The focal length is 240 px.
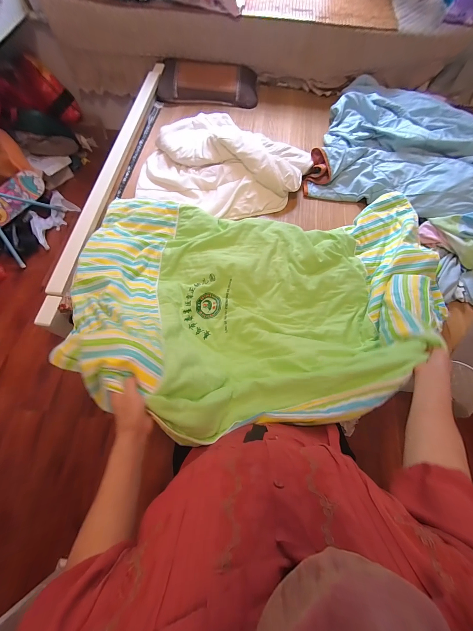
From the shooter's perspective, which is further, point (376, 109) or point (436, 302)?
point (376, 109)

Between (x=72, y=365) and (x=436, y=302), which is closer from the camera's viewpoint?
(x=72, y=365)

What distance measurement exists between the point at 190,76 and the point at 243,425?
64.92 inches

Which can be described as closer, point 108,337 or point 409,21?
point 108,337

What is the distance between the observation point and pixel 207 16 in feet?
3.749

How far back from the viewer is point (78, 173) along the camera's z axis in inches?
63.78

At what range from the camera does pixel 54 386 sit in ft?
3.566

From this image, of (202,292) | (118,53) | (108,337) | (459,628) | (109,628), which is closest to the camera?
(459,628)

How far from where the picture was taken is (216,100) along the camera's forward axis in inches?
50.28

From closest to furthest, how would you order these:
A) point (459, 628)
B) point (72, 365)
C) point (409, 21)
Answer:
point (459, 628), point (72, 365), point (409, 21)

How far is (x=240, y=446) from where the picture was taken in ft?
1.184

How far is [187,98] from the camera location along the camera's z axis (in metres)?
1.250

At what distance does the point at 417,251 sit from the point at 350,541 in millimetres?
858

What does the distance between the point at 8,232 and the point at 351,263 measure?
1.714m

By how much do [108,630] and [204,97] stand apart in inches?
69.27

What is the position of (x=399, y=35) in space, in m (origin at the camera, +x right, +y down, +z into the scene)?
(0.764, -1.310, 1.108)

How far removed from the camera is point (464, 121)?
1.043 metres

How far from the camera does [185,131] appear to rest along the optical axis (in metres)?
1.070

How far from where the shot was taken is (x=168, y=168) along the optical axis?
3.428ft

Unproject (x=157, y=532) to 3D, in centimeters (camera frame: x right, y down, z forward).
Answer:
(-8.1, 22.5, 24.4)

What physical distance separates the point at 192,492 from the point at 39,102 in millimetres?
2103

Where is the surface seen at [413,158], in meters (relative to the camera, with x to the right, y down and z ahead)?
(0.736, -0.649, 0.977)

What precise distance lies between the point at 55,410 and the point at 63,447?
0.161m
